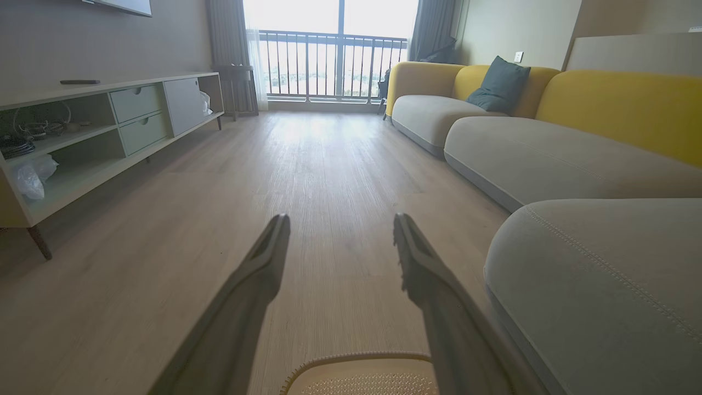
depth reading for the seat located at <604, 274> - 0.41 meters
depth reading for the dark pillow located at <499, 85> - 1.83 meters
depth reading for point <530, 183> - 1.08 meters
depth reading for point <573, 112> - 1.43 meters
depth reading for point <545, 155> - 1.02 meters
